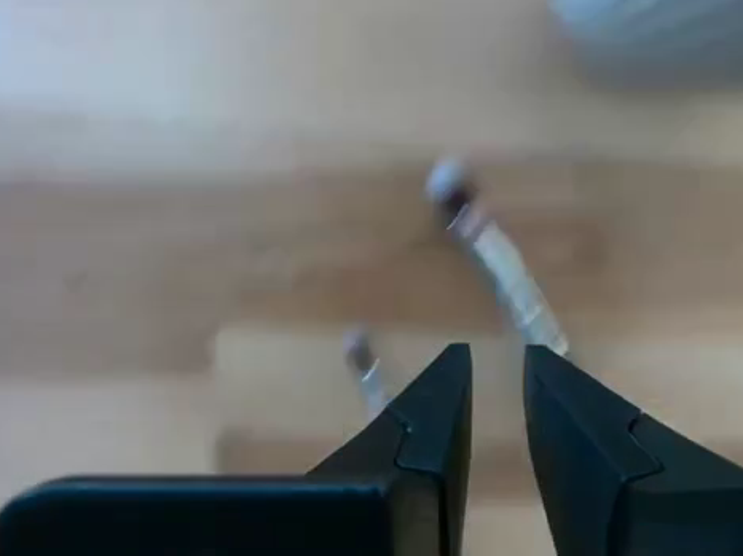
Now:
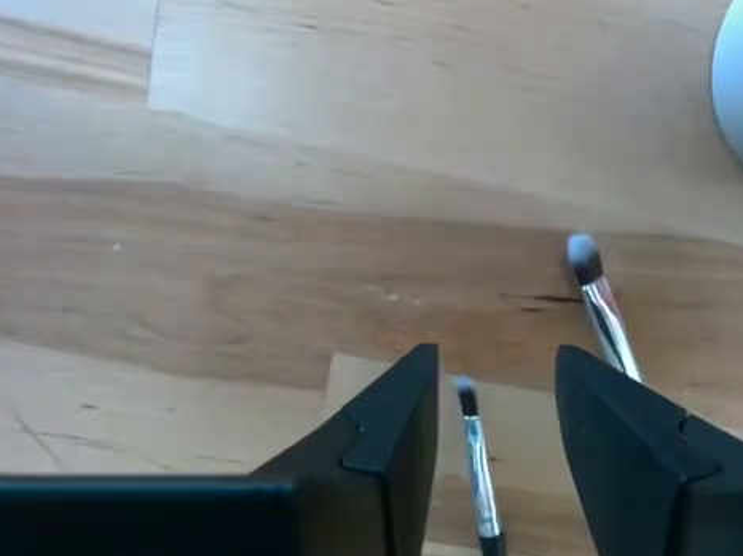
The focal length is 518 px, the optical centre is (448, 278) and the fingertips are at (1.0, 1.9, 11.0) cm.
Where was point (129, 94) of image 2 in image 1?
out of view
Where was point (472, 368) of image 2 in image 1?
[364, 323]
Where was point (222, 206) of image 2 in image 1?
[60, 190]
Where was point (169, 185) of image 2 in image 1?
out of view
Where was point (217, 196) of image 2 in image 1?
[52, 181]
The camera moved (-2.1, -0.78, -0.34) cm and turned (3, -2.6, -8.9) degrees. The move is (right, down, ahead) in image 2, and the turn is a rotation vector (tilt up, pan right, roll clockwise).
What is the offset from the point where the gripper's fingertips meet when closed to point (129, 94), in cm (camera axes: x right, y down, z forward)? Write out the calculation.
In image 1: out of view, so can't triangulate
Depth by eye ≈ 10.4 cm
Right of the camera = (x − centre x) × depth ÷ focal length = (129 − 448) × 10.4 ÷ 518 = -6.4 cm
Down from the camera = (y − centre y) × depth ÷ focal length = (94 − 278) × 10.4 ÷ 518 = -3.7 cm
From the fingertips = (right, down, depth) − fingertips = (-6.4, -3.7, 10.4) − (1.0, 1.9, 11.0) = (-7.4, -5.6, -0.6) cm
Between the fingers? no
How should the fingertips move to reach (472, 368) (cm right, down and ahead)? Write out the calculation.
In image 1: (364, 323)
Lens distortion: small
Corrected for the turn = (364, 323) rotated by (-3, 2.6, 8.9) degrees = (379, 338)
Parallax in x = 379 − 472 = -93 px
Pixels from centre = 379 − 448 = -69 px
Depth = (focal length × move right − pixels from centre × move ahead) ÷ parallax = (518 × (-2.1) − (-69) × (-0.34)) ÷ (-93) = (-1087.8 − 23.46) ÷ (-93) = -1111.26 ÷ (-93) = 11.9 cm
Right of the camera = (x − centre x) × depth ÷ focal length = (472 − 448) × 11.9 ÷ 518 = 0.6 cm
Down from the camera = (y − centre y) × depth ÷ focal length = (368 − 278) × 11.9 ÷ 518 = 2.1 cm
From the fingertips = (right, down, depth) − fingertips = (0.6, 2.1, 11.9) − (1.0, 1.9, 11.0) = (-0.4, 0.2, 0.9) cm
Between the fingers? maybe
